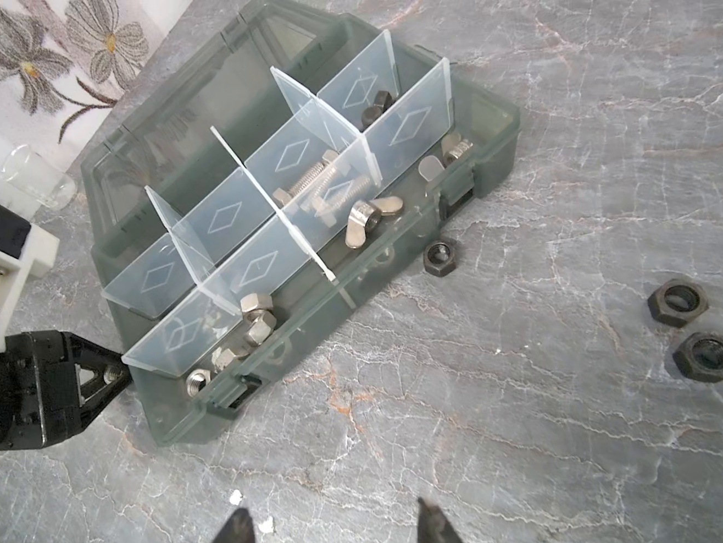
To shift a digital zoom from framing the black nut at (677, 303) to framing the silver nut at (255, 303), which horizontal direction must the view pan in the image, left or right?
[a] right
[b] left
b
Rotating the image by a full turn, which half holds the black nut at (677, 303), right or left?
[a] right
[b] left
a
